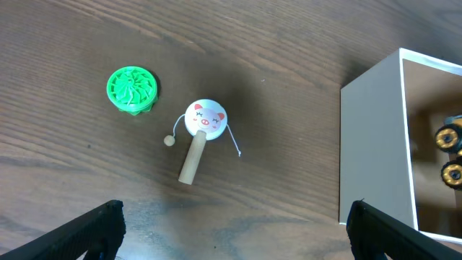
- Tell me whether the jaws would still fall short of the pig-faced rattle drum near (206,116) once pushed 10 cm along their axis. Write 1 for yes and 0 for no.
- 1
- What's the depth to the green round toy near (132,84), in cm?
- 25.1 cm
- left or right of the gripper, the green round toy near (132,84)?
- left
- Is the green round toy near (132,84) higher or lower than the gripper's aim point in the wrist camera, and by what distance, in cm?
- up: 0.6 cm
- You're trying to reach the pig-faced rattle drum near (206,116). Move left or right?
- left
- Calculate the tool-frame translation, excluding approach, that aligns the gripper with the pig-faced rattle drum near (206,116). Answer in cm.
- left: 3.1 cm and down: 3.5 cm
